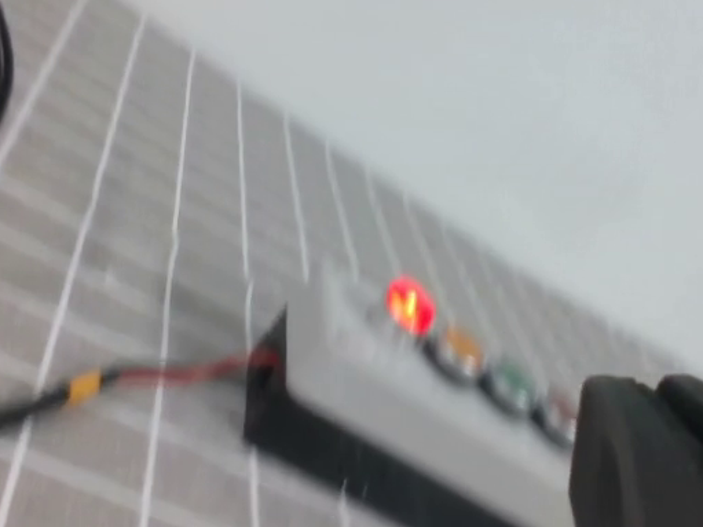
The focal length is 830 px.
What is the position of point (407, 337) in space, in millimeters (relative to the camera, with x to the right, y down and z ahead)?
(25, 34, 377)

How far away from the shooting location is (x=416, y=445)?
372 mm

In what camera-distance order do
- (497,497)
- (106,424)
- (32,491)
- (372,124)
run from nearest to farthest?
(32,491) → (106,424) → (497,497) → (372,124)

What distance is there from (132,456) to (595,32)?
0.668m

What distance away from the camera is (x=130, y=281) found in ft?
1.359

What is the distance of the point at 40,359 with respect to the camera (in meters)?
0.332

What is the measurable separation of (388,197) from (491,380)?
0.440 metres

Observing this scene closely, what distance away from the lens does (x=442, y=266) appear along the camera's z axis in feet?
2.454

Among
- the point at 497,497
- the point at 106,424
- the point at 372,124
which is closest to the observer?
the point at 106,424

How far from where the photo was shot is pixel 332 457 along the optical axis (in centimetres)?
37.5

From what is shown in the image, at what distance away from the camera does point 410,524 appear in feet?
1.287

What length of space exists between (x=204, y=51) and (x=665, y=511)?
775mm

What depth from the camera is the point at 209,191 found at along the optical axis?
1.841 ft

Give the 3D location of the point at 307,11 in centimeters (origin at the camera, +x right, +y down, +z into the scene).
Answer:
(-4.2, -23.9, 79.1)

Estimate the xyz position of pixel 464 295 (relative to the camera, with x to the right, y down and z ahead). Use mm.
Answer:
(97, 27, 724)

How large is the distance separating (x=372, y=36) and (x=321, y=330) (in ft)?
1.675

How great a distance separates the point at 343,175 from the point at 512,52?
21.1 centimetres

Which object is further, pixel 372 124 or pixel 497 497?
pixel 372 124

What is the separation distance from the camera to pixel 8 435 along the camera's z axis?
0.292 metres

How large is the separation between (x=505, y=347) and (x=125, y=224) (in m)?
0.349

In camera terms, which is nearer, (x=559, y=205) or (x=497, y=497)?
(x=497, y=497)

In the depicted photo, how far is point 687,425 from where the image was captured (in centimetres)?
10.0

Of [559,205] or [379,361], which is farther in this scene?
[559,205]
